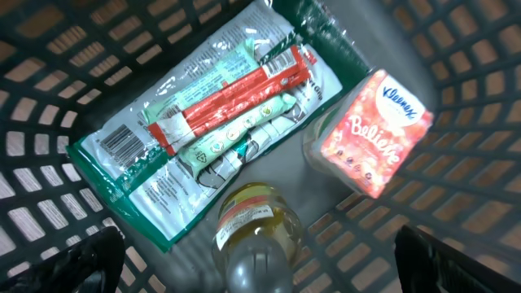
width of the barcode @ 124,146? Around 36 mm.
Between the bottle @ 257,239 and the barcode @ 124,146, which is nearer the lens? The bottle.
Any idea how far the bottle @ 257,239 is from the barcode @ 124,146? Around 187 mm.
